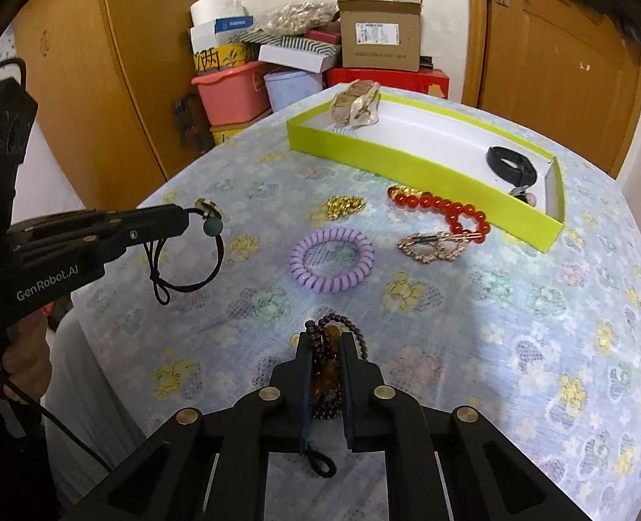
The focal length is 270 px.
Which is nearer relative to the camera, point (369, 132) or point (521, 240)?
point (521, 240)

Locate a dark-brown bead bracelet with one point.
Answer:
[325, 376]

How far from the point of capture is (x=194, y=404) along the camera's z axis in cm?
12.0

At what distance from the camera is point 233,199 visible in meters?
0.233

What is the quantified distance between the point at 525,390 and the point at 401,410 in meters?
0.106

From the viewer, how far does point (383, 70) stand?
0.681 metres

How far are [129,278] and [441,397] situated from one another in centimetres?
24.1

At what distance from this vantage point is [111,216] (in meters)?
0.118

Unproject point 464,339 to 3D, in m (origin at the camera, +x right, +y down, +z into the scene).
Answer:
(0.081, 0.044, 0.131)

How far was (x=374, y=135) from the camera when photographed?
0.945 ft

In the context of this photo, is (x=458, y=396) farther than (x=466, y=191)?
No

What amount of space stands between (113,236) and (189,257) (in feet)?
0.292

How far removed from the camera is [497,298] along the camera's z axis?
144 millimetres

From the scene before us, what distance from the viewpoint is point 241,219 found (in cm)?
21.2

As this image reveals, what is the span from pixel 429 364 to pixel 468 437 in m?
0.078

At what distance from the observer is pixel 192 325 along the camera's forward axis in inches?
6.04

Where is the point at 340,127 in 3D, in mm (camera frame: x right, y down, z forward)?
(25, -169, 310)

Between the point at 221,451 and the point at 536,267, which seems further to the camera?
the point at 536,267

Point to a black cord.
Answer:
(185, 265)
